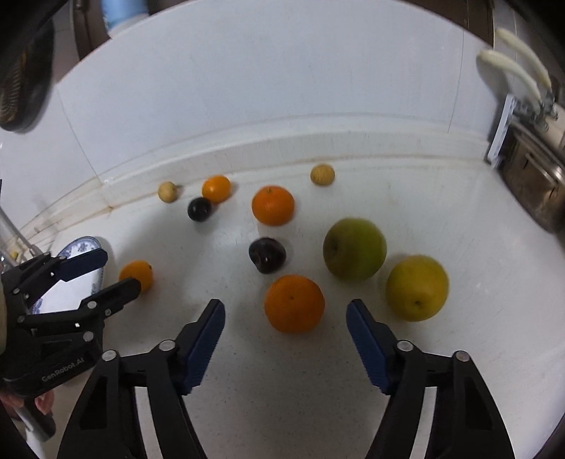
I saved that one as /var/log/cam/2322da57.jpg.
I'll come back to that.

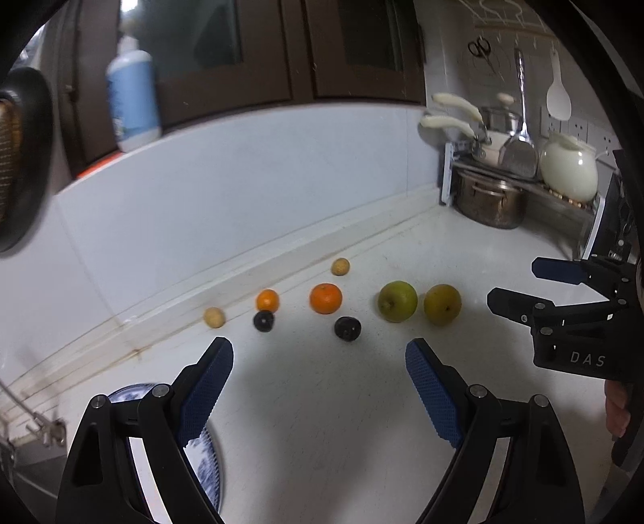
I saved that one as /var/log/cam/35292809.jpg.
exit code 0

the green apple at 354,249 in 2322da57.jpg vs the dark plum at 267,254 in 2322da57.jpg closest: green apple
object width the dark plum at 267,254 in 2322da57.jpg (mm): 27
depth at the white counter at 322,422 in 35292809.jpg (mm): 201
